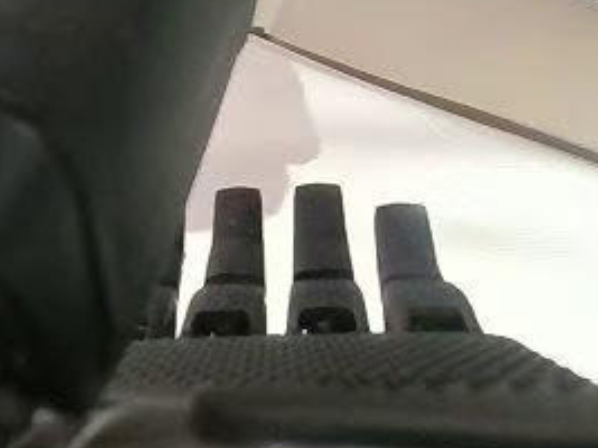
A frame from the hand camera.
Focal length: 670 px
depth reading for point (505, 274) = 200 millimeters
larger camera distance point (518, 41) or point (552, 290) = point (518, 41)
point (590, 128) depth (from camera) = 323 millimeters
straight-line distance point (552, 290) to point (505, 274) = 12 millimeters
